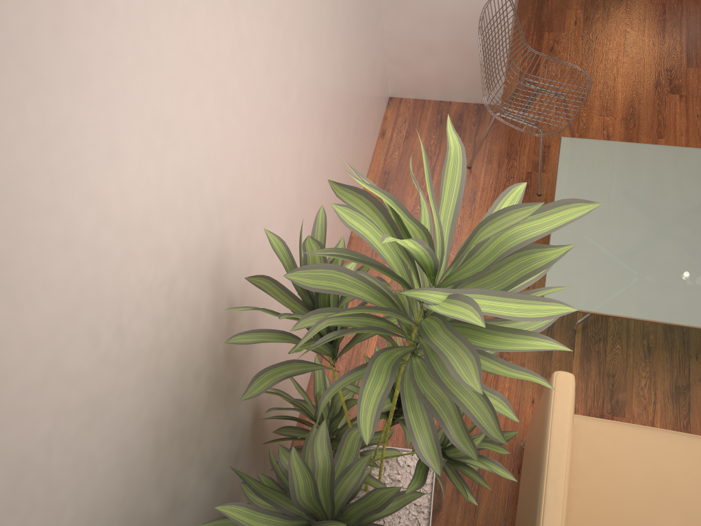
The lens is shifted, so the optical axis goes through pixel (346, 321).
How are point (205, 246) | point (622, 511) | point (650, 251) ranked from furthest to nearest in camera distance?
point (650, 251) → point (622, 511) → point (205, 246)

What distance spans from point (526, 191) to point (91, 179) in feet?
9.06

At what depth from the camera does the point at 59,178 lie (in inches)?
44.4

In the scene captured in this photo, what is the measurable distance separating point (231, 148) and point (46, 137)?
30.5 inches

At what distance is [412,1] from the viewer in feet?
10.9

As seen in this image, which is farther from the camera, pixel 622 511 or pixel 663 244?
pixel 663 244

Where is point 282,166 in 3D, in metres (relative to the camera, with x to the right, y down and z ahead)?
(-0.24, -0.58, 2.24)

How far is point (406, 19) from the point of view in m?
3.41

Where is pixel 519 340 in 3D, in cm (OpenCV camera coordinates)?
(33, 4, 116)

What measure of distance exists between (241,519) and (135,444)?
361 millimetres

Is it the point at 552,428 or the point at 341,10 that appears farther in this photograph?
the point at 341,10

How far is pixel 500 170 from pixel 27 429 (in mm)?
3040

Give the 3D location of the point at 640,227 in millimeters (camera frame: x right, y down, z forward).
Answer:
(1270, -405, 2607)

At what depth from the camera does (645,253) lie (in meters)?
2.55

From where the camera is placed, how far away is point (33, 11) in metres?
1.01

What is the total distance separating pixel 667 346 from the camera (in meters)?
2.93

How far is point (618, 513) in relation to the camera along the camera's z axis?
2.23m

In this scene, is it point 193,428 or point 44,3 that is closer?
point 44,3

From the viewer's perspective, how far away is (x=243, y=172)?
192 centimetres

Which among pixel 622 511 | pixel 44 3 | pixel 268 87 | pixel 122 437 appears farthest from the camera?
pixel 622 511

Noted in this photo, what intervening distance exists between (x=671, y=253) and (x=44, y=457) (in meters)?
2.44

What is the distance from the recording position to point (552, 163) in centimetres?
353

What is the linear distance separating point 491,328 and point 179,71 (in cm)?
97
